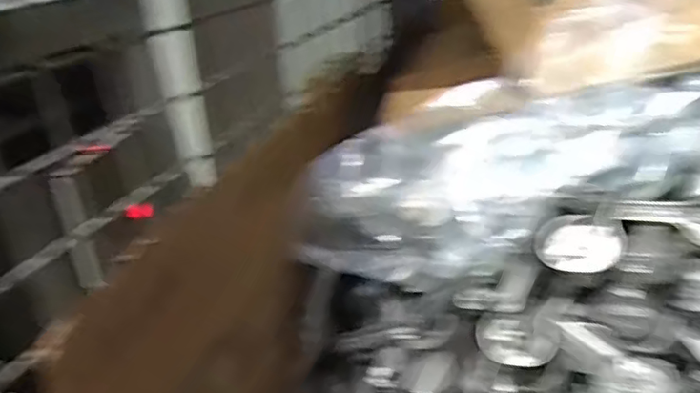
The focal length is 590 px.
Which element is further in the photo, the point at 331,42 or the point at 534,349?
the point at 331,42

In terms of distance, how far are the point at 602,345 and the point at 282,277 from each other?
31.3cm

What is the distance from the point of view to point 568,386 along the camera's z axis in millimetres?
593

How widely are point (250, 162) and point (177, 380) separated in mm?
223

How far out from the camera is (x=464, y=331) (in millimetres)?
593

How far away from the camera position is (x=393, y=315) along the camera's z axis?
0.661 m

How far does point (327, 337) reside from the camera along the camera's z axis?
0.650 m

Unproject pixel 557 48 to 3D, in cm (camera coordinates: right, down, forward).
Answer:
(21.8, -15.6, 62.2)

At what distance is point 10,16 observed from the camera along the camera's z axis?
523 millimetres

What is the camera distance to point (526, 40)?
644 mm

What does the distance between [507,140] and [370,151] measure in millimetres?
138

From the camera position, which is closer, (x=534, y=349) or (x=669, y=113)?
(x=669, y=113)

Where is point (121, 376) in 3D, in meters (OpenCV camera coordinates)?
(-0.148, 0.117, 0.384)

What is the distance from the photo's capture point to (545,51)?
62.4 cm

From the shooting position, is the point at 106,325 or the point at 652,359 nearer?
the point at 106,325

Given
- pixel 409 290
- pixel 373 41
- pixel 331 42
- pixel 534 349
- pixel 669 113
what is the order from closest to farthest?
pixel 669 113 → pixel 534 349 → pixel 409 290 → pixel 331 42 → pixel 373 41

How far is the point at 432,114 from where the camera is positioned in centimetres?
58.2

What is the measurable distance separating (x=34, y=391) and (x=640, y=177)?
1.583 feet

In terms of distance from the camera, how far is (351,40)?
30.81 inches

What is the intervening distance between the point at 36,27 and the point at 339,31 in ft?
1.126

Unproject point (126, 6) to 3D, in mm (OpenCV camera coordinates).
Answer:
(-335, -285, 887)

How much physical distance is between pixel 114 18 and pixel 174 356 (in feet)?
1.954

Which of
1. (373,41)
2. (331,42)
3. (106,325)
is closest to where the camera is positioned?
(106,325)
